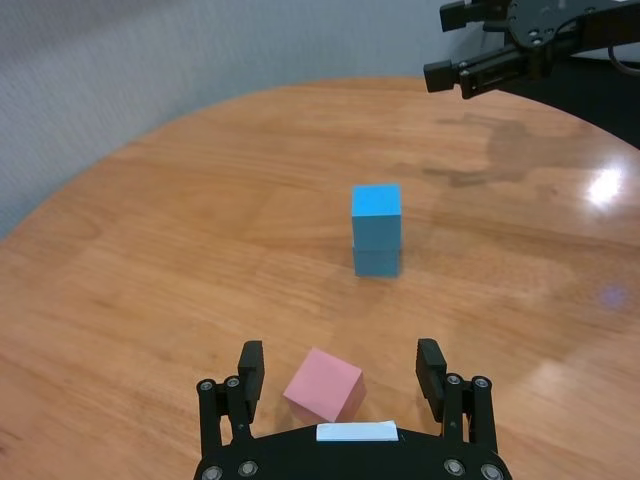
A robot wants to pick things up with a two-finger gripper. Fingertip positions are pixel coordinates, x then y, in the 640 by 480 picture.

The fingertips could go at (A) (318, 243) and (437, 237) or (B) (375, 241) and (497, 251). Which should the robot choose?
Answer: A

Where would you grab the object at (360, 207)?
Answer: [[339, 234], [417, 233]]

